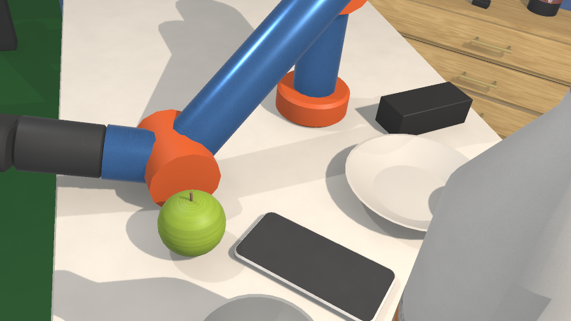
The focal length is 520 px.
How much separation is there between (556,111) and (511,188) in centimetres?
3.4

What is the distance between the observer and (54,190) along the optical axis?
167.0 cm

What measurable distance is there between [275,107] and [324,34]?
0.430 feet

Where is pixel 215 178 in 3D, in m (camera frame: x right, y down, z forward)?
(-0.072, 0.018, 0.530)

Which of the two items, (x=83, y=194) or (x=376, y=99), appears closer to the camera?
(x=83, y=194)

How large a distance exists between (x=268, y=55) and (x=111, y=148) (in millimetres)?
179

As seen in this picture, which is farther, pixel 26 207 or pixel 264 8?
pixel 26 207

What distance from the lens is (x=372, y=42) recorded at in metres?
0.86

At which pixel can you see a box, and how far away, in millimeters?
(423, 109), 650 millimeters

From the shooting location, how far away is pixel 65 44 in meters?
0.77

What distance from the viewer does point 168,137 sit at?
51.4cm

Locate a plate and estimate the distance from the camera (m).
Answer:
(402, 176), 0.601 m

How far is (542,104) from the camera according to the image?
1.58 metres

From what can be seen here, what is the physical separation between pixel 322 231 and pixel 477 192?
320 millimetres

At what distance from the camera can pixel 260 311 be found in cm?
42.1

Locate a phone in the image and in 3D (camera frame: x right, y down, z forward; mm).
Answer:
[317,267], at (29, 99, 482)

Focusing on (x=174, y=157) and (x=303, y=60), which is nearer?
(x=174, y=157)

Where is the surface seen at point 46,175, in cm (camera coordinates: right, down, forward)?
(-78.5, 4.9, 171.8)

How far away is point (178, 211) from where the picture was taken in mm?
457

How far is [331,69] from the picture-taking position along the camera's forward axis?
2.082 feet
